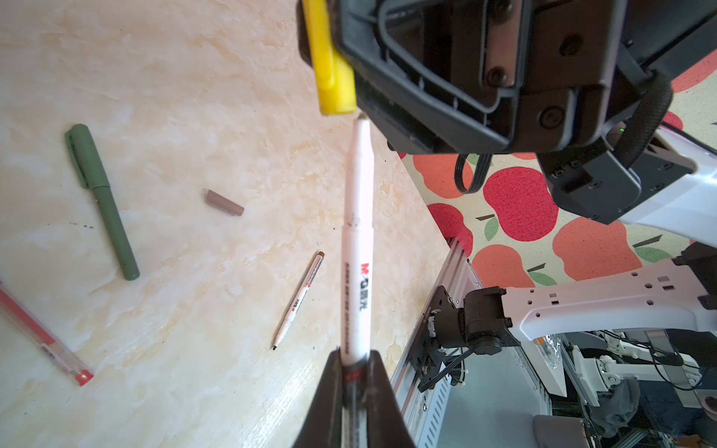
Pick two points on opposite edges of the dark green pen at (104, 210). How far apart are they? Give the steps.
Real size ≈ 13.7 cm
Opposite edges: (73, 126), (130, 280)
Size in the image = √((130 - 73)² + (280 - 126)²) = 164 px
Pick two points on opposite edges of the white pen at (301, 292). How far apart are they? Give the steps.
Real size ≈ 13.2 cm
Opposite edges: (273, 349), (322, 252)
Size in the image = √((322 - 273)² + (349 - 252)²) = 109 px
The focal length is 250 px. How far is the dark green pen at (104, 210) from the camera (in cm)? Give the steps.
Depth = focal length × real size / size in the image = 250 × 13.7 / 164 = 20.9 cm
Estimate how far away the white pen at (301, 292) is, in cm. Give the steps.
Depth = focal length × real size / size in the image = 250 × 13.2 / 109 = 30.3 cm
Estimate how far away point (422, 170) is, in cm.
71.4
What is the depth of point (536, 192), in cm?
59.4
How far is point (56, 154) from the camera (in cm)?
21.4
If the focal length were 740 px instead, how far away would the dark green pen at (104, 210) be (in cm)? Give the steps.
Depth = focal length × real size / size in the image = 740 × 13.7 / 164 = 61.8 cm
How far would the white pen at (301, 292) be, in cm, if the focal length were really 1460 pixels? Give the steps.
Depth = focal length × real size / size in the image = 1460 × 13.2 / 109 = 176.8 cm
